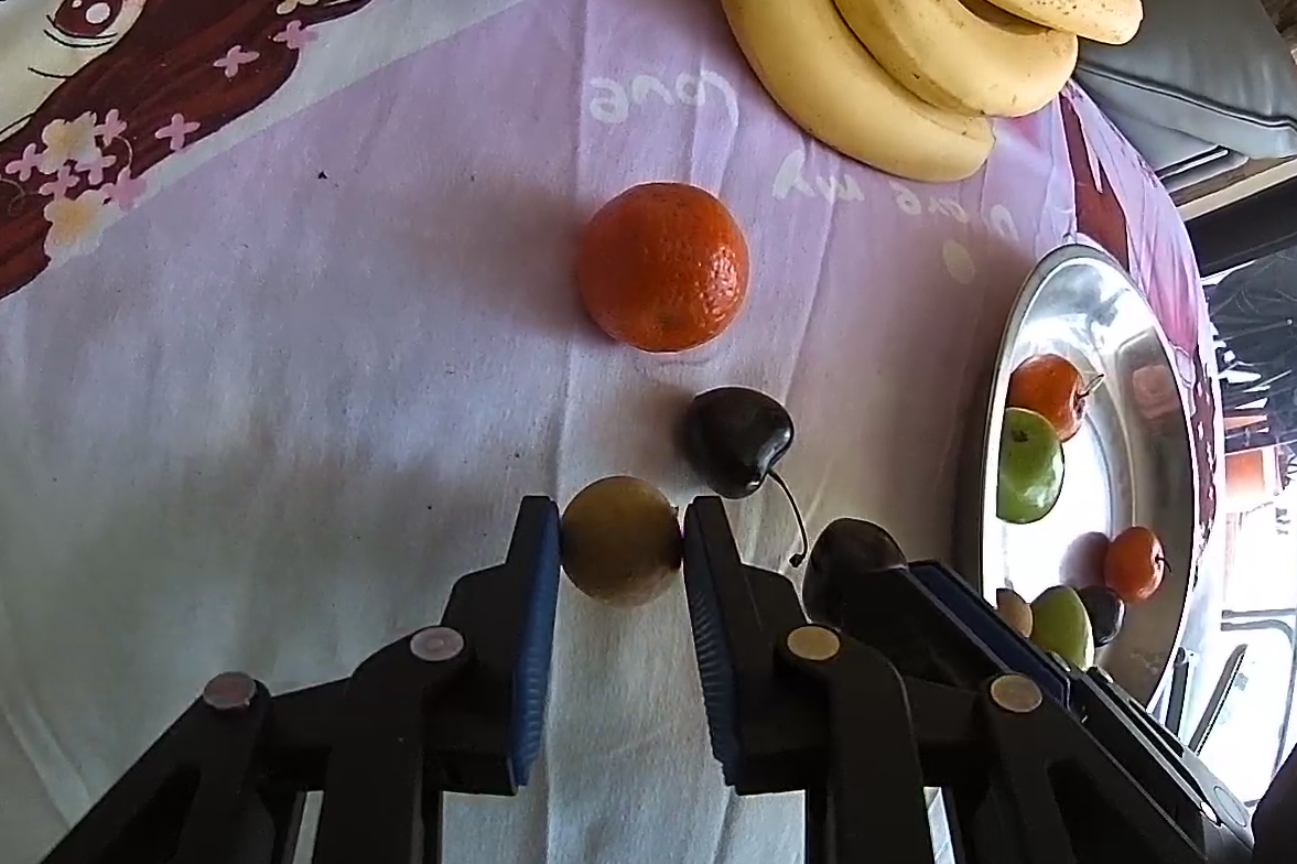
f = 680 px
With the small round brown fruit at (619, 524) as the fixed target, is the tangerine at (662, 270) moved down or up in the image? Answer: down
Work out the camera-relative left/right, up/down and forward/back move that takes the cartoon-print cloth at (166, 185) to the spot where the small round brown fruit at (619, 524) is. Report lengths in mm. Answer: 100 millimeters right, then 67 millimeters down, then 6 millimeters back
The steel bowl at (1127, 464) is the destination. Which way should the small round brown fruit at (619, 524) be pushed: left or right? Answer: right
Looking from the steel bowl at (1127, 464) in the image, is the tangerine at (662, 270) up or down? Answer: up
